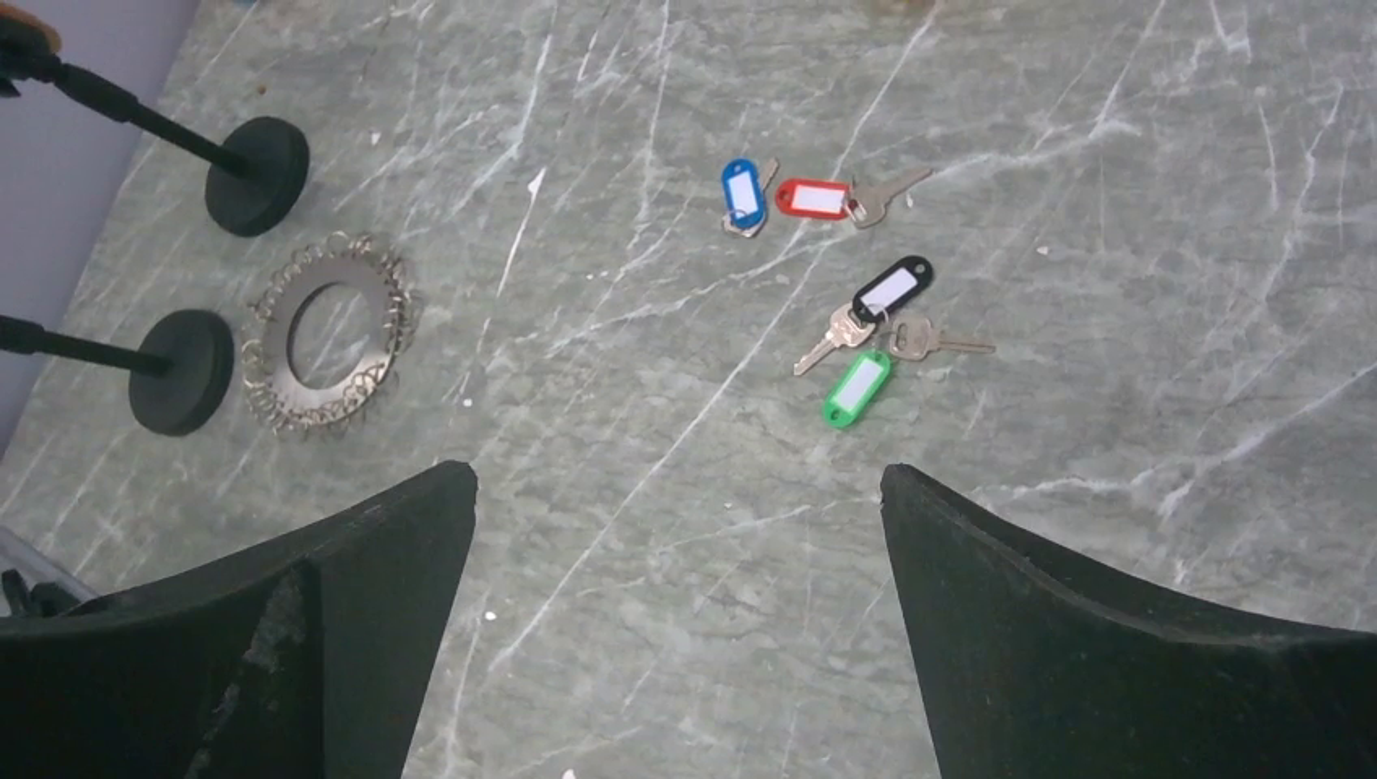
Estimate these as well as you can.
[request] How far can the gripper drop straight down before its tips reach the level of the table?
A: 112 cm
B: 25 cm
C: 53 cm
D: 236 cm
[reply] B
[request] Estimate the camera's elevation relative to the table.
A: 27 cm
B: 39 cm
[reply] B
